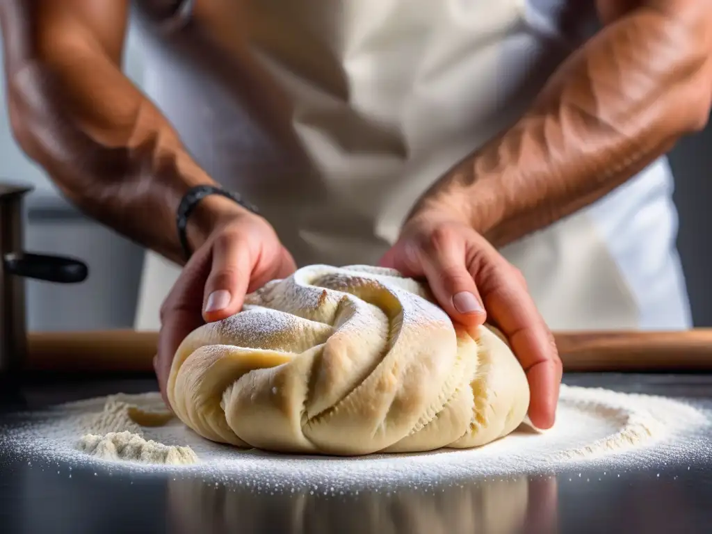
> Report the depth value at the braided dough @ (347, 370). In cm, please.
78.7 centimeters
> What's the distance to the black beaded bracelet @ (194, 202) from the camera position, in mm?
1057 millimeters
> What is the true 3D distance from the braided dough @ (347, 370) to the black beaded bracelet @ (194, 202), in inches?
12.6 inches
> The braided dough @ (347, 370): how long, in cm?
21.9 centimeters
